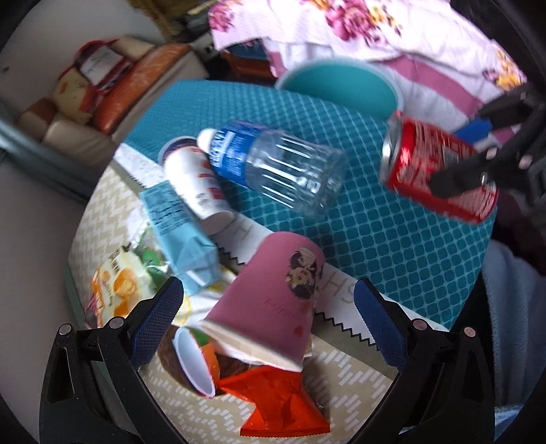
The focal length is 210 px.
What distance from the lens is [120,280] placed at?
0.205m

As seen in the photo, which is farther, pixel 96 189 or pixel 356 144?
pixel 96 189

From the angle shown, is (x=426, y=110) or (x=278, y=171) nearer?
(x=278, y=171)

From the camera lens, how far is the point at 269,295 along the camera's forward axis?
0.399 ft

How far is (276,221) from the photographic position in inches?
8.21

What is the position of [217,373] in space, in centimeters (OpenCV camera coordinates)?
(-4.2, 12.8, 14.0)

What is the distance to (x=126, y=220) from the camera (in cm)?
28.7

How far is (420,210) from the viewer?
0.544 ft

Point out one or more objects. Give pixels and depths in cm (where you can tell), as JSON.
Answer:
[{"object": "white drink cup", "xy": [197, 181], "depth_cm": 20.3}, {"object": "light blue carton", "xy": [177, 222], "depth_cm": 17.5}, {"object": "orange-red wrapper", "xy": [279, 402], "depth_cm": 12.4}, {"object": "clear water bottle", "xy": [276, 170]}, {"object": "white lid", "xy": [194, 365], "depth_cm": 15.2}, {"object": "pink paper cup", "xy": [273, 301], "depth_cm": 12.0}]

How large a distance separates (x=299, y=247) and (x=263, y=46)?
2.269 ft

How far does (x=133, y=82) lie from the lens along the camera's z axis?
2.434ft

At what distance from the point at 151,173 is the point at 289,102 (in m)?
0.236

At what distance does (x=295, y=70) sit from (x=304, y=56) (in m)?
0.190

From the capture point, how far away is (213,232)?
0.723 feet

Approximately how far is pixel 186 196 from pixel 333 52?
0.468 metres

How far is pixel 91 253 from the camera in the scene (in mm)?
310

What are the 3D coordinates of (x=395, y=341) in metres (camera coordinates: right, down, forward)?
(0.049, 0.046, 0.060)

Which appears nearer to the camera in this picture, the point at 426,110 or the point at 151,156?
the point at 151,156
